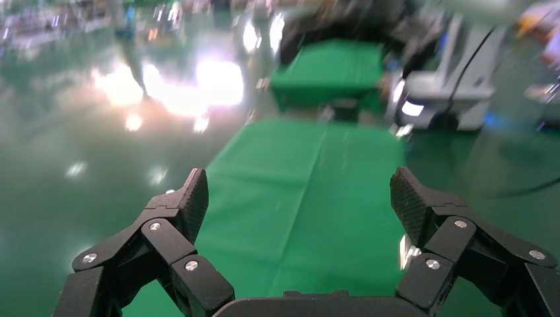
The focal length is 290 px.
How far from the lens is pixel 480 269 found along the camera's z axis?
99mm

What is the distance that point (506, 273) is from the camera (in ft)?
0.308

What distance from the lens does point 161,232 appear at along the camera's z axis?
0.102 metres

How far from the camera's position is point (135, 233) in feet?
0.344
